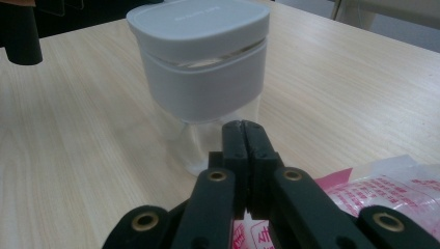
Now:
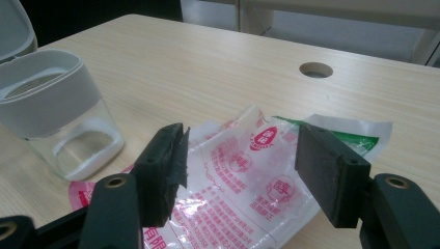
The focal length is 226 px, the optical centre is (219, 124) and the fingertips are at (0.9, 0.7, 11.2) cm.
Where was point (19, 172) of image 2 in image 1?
[136, 144]
